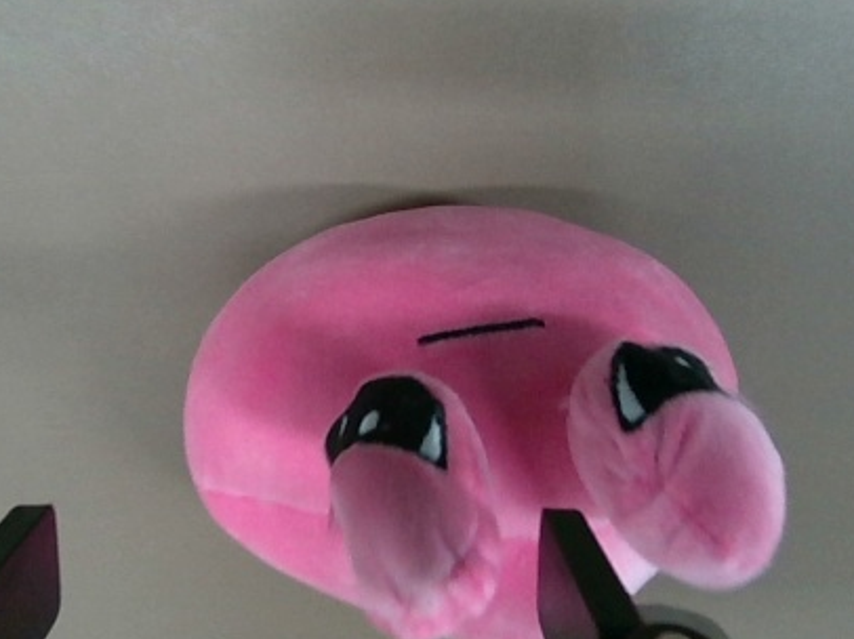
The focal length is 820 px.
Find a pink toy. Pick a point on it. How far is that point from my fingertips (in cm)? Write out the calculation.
Where the fingertips would meet: at (298, 556), depth ≈ 16.4 cm
Pink toy: at (400, 440), depth ≈ 17.9 cm
Ahead = object depth - fingertip depth = 17.9 - 16.4 = 1.5 cm
Right of the fingertips ≈ 2.2 cm
Down from the fingertips ≈ -2.0 cm
Straight-line distance = √(ahead² + right² + down²) = √(1.5² + 2.2² + (-2.0)²) = 3.3 cm
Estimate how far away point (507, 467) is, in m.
0.207
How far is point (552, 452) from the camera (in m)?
0.207
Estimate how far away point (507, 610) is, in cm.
22.4
